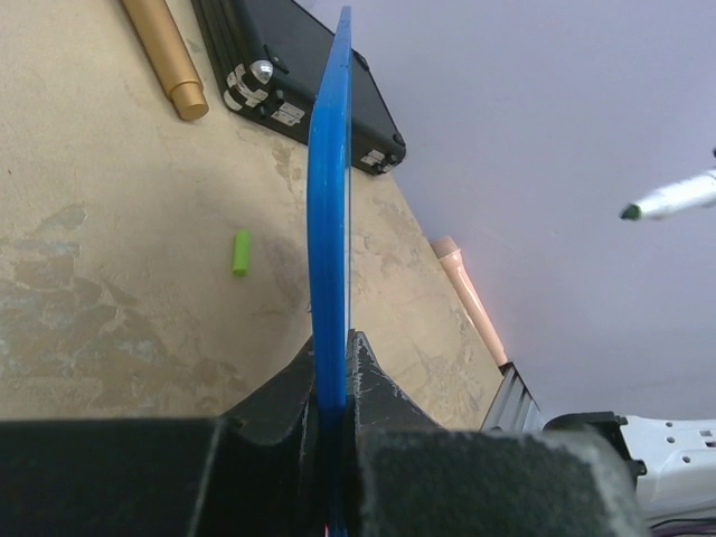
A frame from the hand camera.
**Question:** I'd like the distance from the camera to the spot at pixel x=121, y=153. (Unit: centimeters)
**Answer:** 30.9

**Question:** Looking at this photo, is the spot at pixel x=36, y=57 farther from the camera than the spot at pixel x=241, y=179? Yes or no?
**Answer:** no

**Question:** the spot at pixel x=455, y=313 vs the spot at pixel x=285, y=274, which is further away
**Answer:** spot at pixel x=455, y=313

